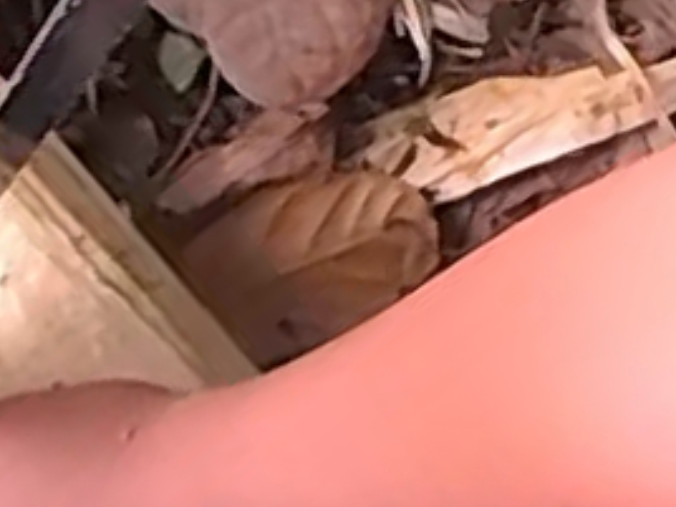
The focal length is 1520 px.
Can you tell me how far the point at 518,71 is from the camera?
58.5 centimetres

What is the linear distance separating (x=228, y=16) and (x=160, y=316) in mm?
130

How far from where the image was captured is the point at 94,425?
0.451m

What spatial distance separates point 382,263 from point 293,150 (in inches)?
2.12

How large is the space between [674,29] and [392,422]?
0.966 feet

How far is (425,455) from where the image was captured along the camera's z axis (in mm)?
314

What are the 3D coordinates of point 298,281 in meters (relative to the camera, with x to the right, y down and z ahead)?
(-0.014, 0.010, 0.586)

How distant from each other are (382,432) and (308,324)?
10.11 inches

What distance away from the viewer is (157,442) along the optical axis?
42.9 centimetres

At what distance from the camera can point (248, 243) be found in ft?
1.923

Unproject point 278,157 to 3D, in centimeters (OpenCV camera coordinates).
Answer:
(-2.2, -3.6, 57.6)

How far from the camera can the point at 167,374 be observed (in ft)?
1.599

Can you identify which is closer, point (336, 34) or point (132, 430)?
point (132, 430)

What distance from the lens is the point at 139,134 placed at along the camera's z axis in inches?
23.26

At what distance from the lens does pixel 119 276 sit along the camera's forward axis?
0.498 metres

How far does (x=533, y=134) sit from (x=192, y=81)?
0.132 m

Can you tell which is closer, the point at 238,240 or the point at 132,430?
the point at 132,430

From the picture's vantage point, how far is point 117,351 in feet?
1.601

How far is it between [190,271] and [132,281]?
3.52 inches

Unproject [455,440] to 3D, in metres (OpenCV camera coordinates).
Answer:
(0.023, 0.037, 0.303)
